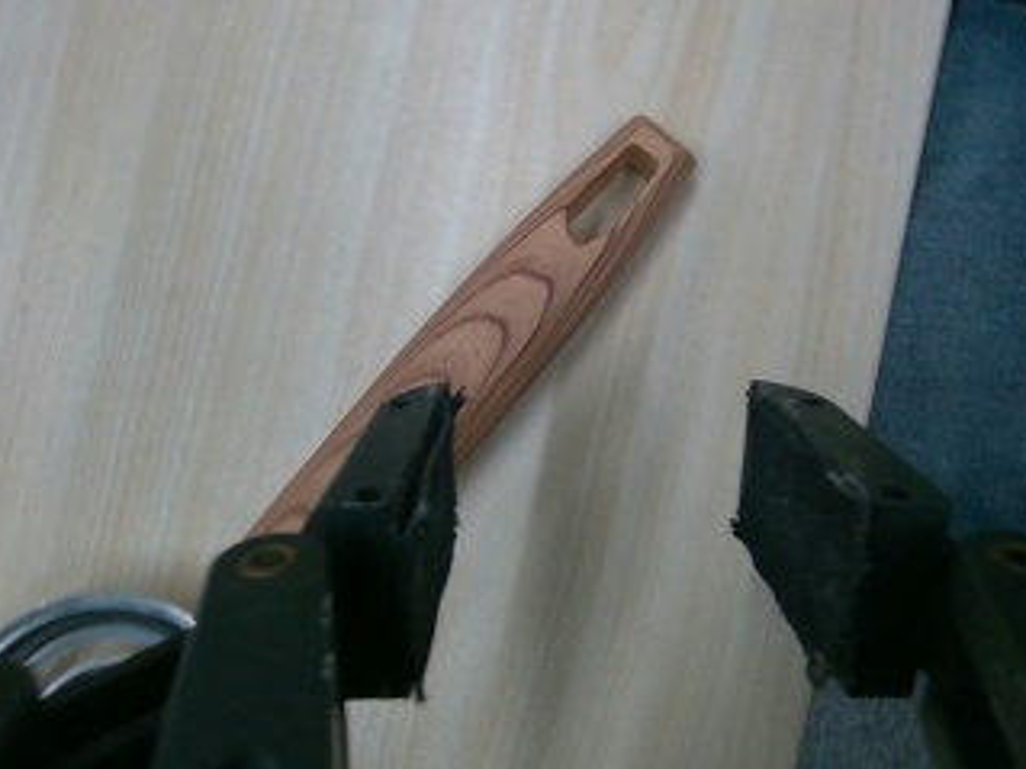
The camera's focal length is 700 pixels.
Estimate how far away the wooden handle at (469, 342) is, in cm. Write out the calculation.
Actual size ≈ 2.3 cm
Endpoints: (435, 312), (522, 388)
Apparent size = sqrt((522 - 435)^2 + (388 - 312)^2) = 116 px
Depth = focal length * actual size / apparent size = 700 * 2.3 / 116 = 13.9 cm
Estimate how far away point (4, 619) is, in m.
0.157
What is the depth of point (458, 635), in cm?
14.7
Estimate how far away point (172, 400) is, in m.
0.156
